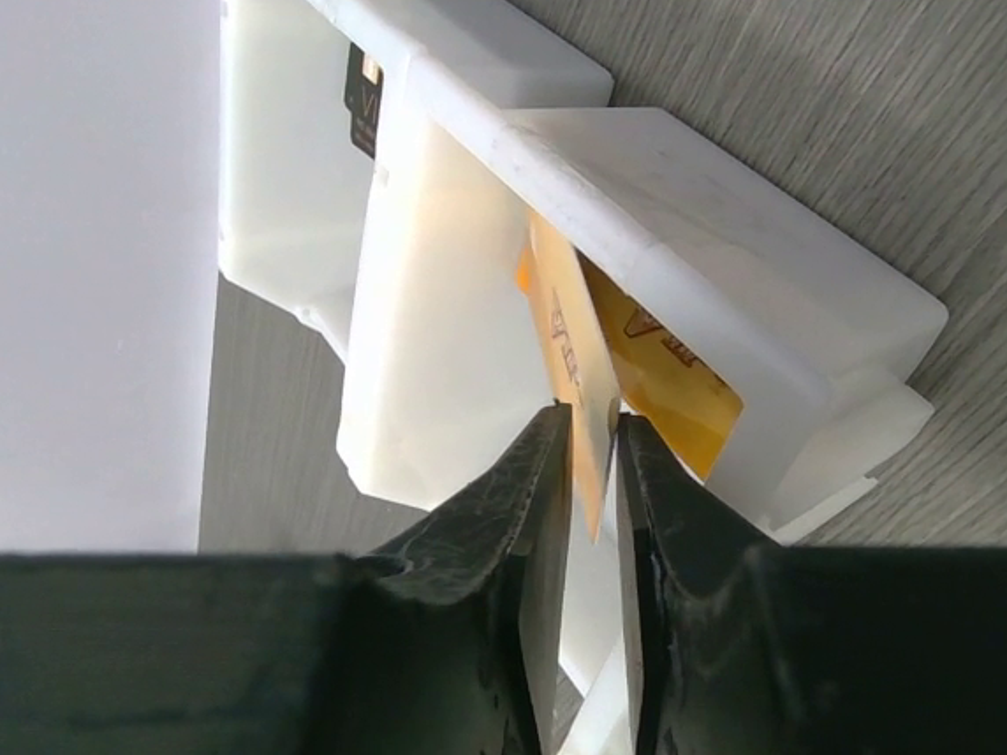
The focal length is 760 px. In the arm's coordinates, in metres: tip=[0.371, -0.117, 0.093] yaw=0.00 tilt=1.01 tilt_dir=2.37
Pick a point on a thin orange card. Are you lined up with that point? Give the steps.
Thin orange card: at (571, 331)
Where the gripper would land if it went straight down: (592, 426)
Offset right in the image ≈ -0.013 m
Offset up in the image ≈ 0.017 m
Image right, in the arm's axes = (cos(yaw), sin(yaw)) = (cos(0.00), sin(0.00)) = (1.000, 0.000)
Image up, in the arm's axes = (-sin(yaw), cos(yaw)) = (0.000, 1.000)
Move = offset right · image right + offset up · image up = -0.013 · (1.000, 0.000) + 0.017 · (0.000, 1.000) = (-0.013, 0.017) m
New position = tip + move = (0.371, -0.117) + (-0.013, 0.017) = (0.358, -0.100) m
Distance to move = √((-0.013)² + 0.017²) = 0.021 m
Lined up (within 0.02 m)? 0.021 ≥ 0.02, so no
